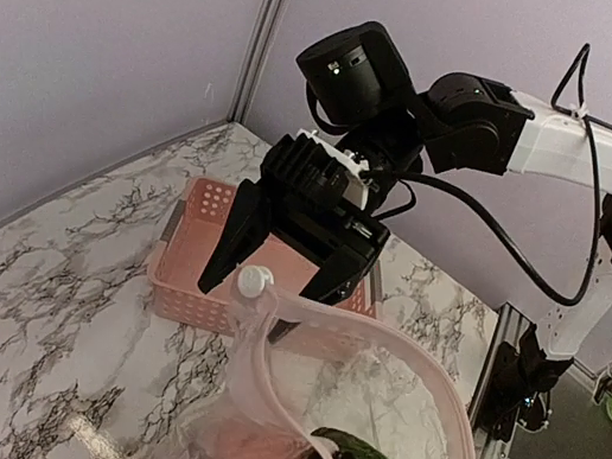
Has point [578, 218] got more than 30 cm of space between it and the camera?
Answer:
yes
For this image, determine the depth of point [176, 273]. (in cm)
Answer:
54.1 cm
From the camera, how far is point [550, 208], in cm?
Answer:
61.7 cm
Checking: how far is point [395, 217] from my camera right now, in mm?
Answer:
808 mm
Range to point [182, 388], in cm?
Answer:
43.0 cm
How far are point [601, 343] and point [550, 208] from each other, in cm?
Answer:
31.9 cm
